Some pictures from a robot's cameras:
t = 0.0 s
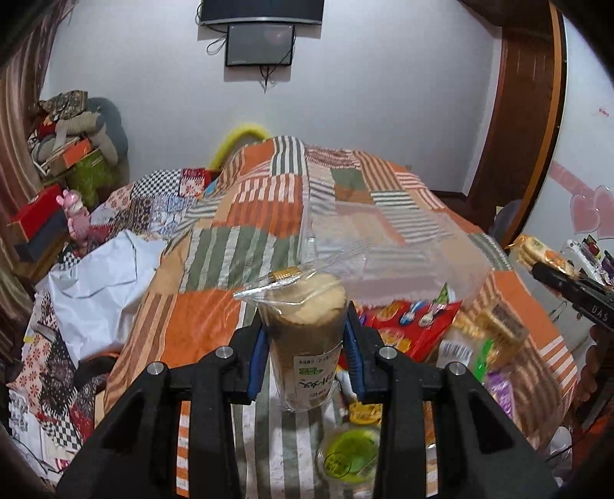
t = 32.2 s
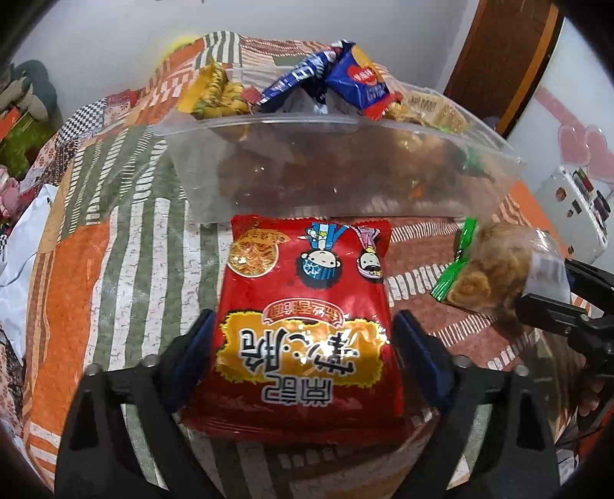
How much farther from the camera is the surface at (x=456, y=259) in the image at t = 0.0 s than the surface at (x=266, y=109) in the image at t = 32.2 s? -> 27.4 cm
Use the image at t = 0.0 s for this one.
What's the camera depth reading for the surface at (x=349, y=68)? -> about 120.1 cm
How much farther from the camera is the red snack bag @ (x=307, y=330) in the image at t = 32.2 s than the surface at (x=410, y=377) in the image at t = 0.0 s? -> 2.3 cm
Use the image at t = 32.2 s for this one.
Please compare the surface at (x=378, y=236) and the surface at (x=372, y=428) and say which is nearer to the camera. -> the surface at (x=372, y=428)
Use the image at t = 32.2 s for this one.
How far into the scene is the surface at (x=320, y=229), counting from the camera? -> about 11.4 cm
